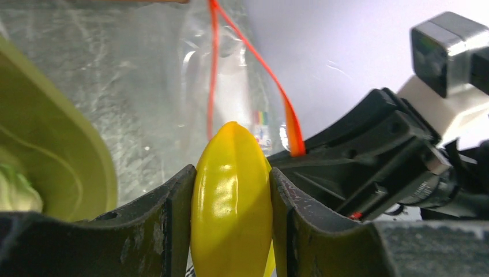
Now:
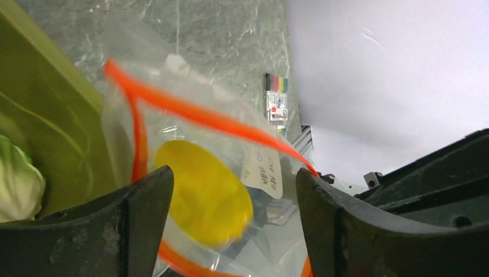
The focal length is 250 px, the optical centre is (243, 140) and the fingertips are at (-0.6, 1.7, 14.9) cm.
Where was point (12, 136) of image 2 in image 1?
[15, 168]
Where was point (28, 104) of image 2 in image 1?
[30, 138]
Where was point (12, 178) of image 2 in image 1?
[15, 196]
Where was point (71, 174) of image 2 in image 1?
[65, 196]
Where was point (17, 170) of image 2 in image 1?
[19, 191]
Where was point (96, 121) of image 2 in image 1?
[90, 146]
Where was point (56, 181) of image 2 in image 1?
[52, 204]
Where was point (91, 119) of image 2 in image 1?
[86, 146]
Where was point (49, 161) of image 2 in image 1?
[47, 187]
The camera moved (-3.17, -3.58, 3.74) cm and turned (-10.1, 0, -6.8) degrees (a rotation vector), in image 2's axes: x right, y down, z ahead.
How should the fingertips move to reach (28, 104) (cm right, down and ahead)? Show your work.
Match in image 1: (30, 138)
Lens distortion: small
Corrected for the turn = (30, 138) rotated by (10.1, 0, 6.8) degrees = (29, 67)
Shift in y = 67 - 104 = -37 px
Pixels from centre = 67 - 140 = -73 px
Depth = (focal length * move down - pixels from centre * move ahead) / shift = (250 * (-3.58) - (-73) * 3.74) / (-37) = (-895 - (-273.02)) / (-37) = -621.98 / (-37) = 16.8 cm
Right of the camera: about -14.7 cm
Down from the camera: about -2.5 cm
Offset = (right, down, depth) - fingertips = (-14.7, -2.5, 16.8) - (-0.6, 1.7, 14.9) = (-14.1, -4.2, 1.9) cm
Is that point where the fingertips would close? no
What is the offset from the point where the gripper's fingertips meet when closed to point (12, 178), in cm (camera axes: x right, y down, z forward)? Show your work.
Match in image 1: (15, 196)
Lens distortion: small
Corrected for the turn = (15, 196) rotated by (10.1, 0, 6.8) degrees = (16, 124)
Shift in y = 124 - 178 = -54 px
Pixels from centre = 124 - 140 = -16 px
Depth = (focal length * move down - pixels from centre * move ahead) / shift = (250 * (-3.58) - (-16) * 3.74) / (-54) = (-895 - (-59.84)) / (-54) = -835.16 / (-54) = 15.5 cm
Right of the camera: about -14.6 cm
Down from the camera: about 2.4 cm
Offset = (right, down, depth) - fingertips = (-14.6, 2.4, 15.5) - (-0.6, 1.7, 14.9) = (-14.0, 0.7, 0.6) cm
Is that point where the fingertips would close? no
